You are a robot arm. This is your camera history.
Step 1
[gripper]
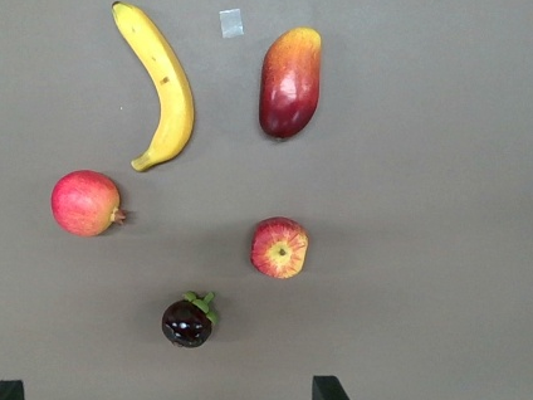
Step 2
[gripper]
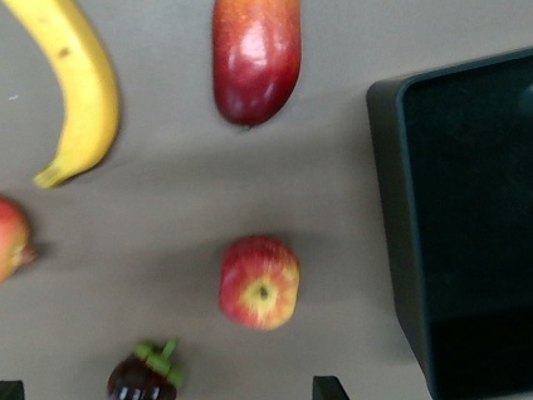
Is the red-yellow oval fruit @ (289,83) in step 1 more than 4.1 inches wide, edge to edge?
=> Nope.
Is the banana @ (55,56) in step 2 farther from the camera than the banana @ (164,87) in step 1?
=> Nope.
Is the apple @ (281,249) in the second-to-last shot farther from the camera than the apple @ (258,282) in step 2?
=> Yep.
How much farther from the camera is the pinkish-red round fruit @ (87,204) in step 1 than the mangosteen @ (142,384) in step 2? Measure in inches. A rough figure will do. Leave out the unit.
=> 5
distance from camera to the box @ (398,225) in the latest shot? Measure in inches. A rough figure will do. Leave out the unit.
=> 14
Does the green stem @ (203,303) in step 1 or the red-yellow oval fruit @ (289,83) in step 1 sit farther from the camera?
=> green stem
